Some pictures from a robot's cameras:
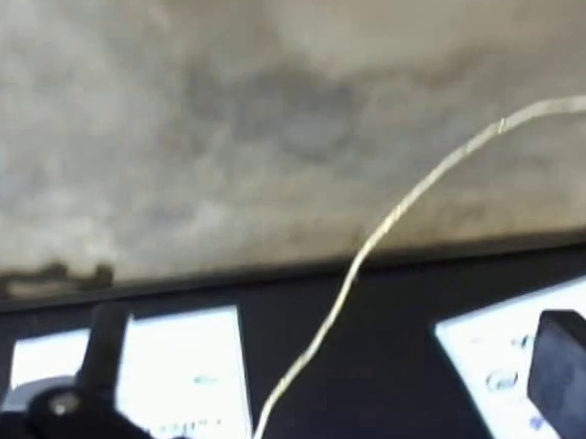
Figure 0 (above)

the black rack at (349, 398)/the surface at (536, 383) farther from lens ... The black rack at (349, 398)
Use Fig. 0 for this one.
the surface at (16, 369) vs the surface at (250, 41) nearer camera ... The surface at (250, 41)
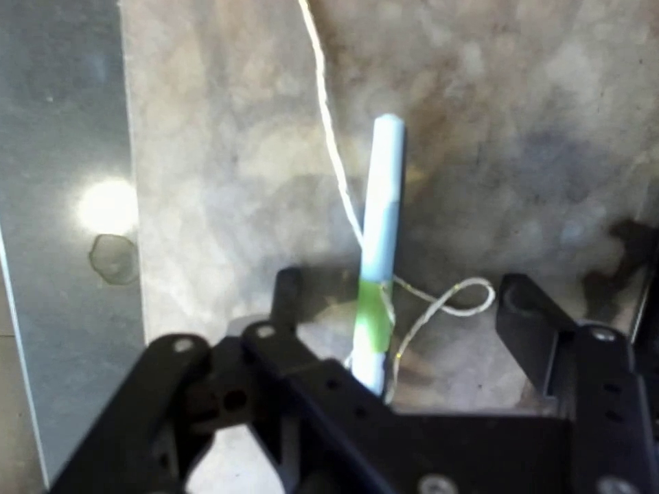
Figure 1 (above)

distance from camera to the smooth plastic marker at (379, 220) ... 0.154 meters
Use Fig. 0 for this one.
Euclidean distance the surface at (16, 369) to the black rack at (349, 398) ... 0.132 meters
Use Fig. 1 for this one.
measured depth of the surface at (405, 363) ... 0.177 meters
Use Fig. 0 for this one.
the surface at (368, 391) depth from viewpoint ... 0.276 meters
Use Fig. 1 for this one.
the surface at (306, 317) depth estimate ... 0.169 meters
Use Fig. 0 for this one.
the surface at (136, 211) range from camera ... 0.276 meters
